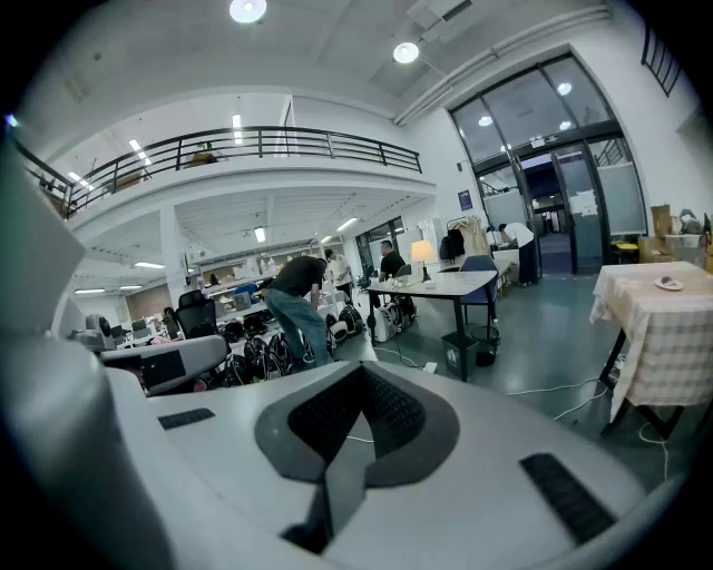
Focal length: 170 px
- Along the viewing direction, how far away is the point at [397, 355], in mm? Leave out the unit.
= 1687
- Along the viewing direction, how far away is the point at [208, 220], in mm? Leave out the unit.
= 2737
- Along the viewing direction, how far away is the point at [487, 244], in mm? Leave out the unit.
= 3091
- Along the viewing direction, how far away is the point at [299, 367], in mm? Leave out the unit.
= 1776
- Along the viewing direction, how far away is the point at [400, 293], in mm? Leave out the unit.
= 1326
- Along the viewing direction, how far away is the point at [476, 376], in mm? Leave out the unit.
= 1075
